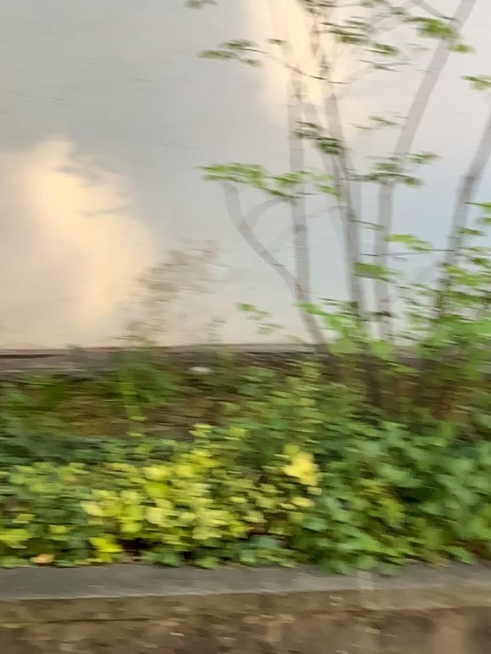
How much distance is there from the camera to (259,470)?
259 cm

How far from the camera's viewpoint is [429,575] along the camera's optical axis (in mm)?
2311

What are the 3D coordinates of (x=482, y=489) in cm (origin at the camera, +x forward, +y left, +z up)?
(253, -58, -39)

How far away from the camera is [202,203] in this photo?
192 inches

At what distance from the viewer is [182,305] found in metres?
4.99

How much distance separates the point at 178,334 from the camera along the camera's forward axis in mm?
4965

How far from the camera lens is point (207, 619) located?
2289mm

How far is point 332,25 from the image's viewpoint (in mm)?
3239

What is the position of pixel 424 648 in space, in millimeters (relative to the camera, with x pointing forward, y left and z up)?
(2301, -390, -691)

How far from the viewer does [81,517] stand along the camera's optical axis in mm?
2504

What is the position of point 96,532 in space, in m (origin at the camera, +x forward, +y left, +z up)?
(2.46, 0.34, -0.46)

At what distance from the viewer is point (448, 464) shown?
8.41ft
